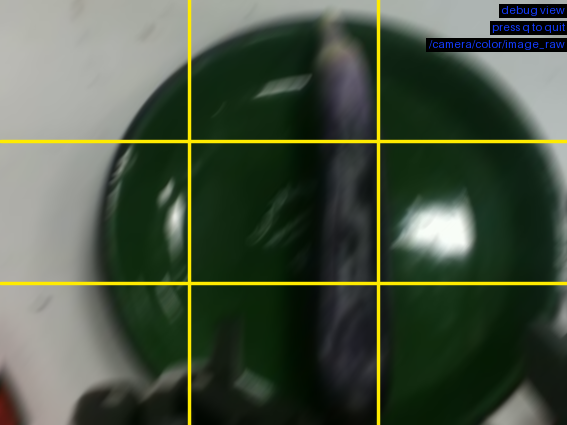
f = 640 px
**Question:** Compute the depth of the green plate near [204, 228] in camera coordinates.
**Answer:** 335mm

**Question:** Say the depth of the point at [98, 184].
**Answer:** 346mm

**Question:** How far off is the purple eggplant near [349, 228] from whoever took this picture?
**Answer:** 287mm

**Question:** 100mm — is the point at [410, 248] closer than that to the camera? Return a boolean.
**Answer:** false

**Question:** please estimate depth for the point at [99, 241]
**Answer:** 311mm

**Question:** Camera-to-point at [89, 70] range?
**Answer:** 368mm

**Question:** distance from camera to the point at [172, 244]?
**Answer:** 329mm

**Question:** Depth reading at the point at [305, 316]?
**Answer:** 322mm

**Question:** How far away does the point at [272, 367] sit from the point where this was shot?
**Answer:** 313mm

